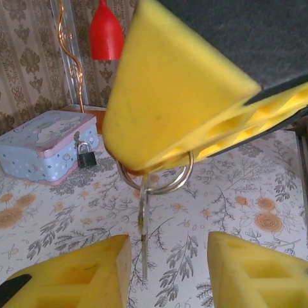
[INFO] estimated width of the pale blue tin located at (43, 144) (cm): 19.9
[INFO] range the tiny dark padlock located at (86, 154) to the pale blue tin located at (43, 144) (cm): 8.5
